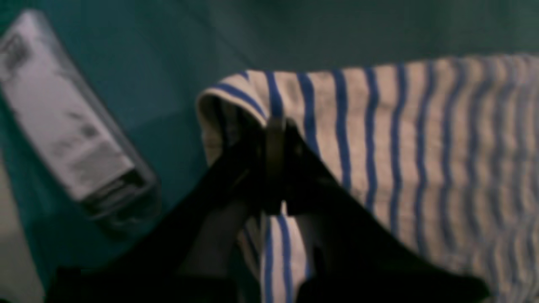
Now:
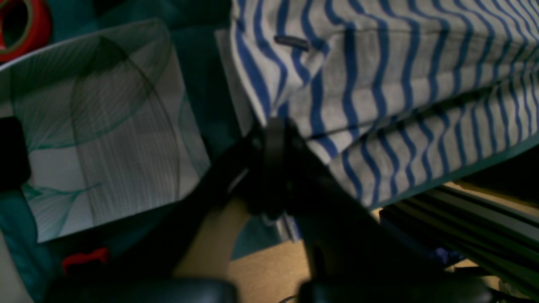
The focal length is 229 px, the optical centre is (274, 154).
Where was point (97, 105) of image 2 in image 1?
out of view
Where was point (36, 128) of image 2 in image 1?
out of view
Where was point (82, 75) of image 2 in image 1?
out of view
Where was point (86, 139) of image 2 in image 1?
out of view
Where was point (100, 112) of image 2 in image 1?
out of view
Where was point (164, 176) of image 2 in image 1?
out of view
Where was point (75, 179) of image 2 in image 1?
out of view
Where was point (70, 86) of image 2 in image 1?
out of view
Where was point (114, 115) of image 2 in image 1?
out of view
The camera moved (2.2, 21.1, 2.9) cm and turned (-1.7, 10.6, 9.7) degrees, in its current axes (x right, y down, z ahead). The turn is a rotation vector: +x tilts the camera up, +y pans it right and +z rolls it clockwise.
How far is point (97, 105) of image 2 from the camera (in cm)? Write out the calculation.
In image 1: out of view, so can't triangulate
Depth ≈ 14.5 cm
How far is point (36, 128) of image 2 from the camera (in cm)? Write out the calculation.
In image 1: out of view, so can't triangulate
Depth ≈ 14.2 cm
